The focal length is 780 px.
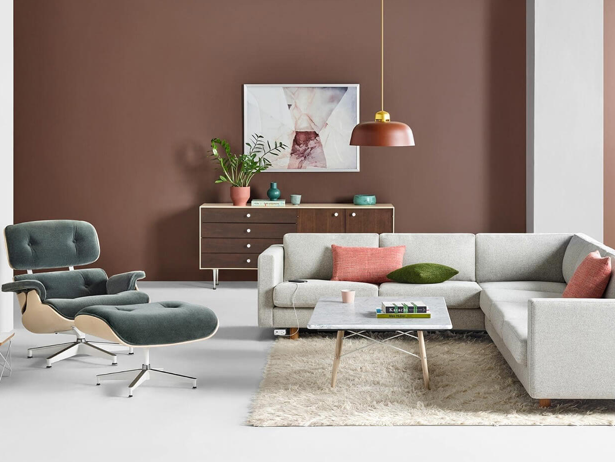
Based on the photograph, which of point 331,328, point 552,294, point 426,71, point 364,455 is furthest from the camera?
point 426,71

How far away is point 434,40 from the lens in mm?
7963

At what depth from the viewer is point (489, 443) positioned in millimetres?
3497

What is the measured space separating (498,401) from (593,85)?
463cm

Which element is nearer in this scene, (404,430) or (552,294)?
(404,430)

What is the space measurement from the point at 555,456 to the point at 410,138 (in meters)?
2.16

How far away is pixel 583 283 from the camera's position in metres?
4.64

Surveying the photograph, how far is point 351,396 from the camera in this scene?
4156 mm

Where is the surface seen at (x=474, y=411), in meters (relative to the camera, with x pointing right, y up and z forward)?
(0.84, -0.91, 3.92)

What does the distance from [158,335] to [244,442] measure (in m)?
0.99

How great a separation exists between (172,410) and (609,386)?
2.20m

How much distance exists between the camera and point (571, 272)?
18.3 feet

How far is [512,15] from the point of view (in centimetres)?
790

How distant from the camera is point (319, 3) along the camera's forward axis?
797 cm

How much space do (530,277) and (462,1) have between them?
334 centimetres

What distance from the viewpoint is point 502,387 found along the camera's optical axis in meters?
4.30

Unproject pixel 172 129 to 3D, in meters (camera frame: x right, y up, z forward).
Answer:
(-1.41, 1.05, 8.09)

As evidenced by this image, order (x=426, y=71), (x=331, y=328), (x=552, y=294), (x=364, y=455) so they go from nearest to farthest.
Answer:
(x=364, y=455)
(x=331, y=328)
(x=552, y=294)
(x=426, y=71)

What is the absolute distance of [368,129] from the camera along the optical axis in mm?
4805

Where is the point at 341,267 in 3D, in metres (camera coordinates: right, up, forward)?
(0.26, -0.27, 5.82)

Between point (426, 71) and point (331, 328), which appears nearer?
point (331, 328)

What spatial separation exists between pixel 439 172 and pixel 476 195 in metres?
0.45

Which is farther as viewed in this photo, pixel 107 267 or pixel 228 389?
pixel 107 267
